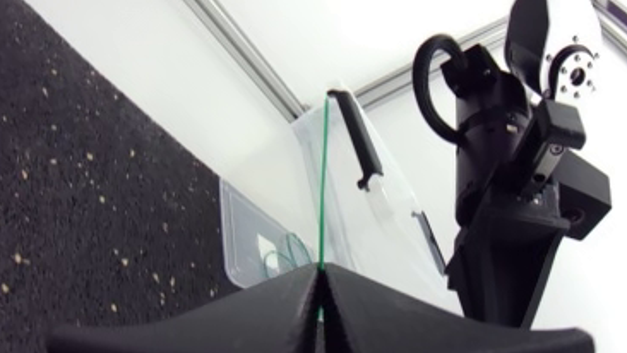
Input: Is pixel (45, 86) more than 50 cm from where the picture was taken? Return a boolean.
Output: False
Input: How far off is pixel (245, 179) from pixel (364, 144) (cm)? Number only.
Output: 24.8
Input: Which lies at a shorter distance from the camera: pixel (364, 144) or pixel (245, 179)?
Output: pixel (364, 144)
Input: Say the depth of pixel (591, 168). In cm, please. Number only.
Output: 19.7
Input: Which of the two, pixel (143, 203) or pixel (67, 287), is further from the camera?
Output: pixel (143, 203)
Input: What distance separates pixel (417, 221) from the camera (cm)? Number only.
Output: 57.0
